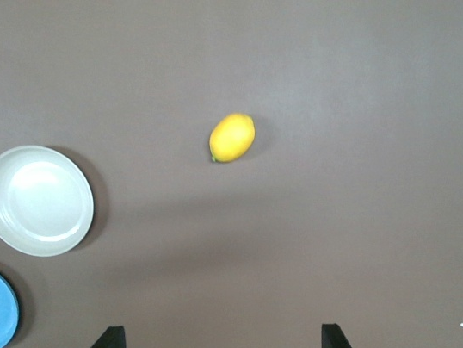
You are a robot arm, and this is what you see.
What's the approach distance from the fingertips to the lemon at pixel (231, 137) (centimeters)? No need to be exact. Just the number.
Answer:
38
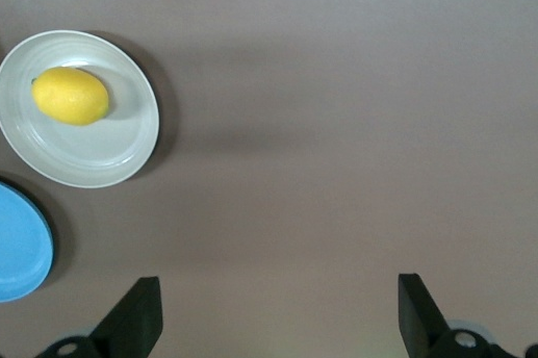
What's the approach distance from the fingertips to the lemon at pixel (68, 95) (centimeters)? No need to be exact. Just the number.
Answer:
28
